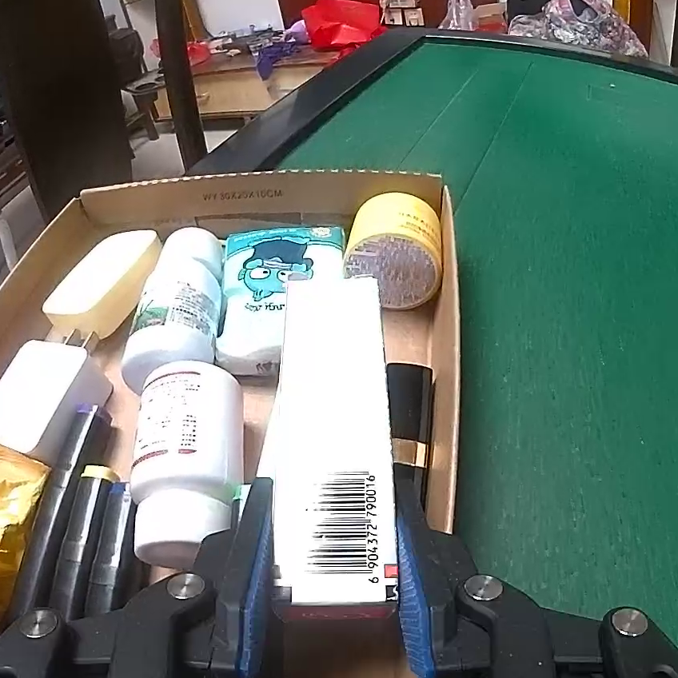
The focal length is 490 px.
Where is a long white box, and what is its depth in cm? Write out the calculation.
Location: (331, 422)
Endpoints: (273, 443), (390, 436)
Apparent span = √((390 − 273)² + (443 − 436)²) = 117 px
Physical span ≈ 2.7 cm
Distance from the camera = focal length × physical span ÷ apparent span = 490 × 2.7 ÷ 117 = 11.3 cm
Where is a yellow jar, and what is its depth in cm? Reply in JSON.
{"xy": [395, 250], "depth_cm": 18.2}
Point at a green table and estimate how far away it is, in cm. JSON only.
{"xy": [615, 294], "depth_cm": 19.8}
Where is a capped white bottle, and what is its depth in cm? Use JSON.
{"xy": [183, 454], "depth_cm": 13.0}
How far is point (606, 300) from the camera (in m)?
0.197
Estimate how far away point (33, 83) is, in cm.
26.7
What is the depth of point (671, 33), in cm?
125.9
